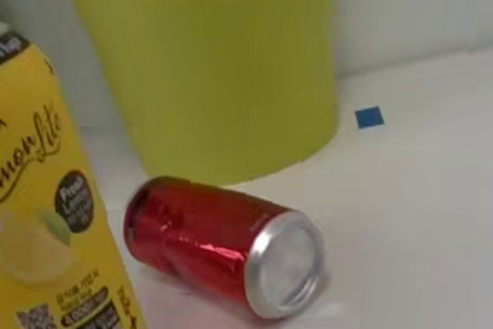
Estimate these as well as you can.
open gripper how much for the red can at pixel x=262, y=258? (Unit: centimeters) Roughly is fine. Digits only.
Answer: 5
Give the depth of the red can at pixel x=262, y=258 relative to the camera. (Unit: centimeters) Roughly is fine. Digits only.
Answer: 31
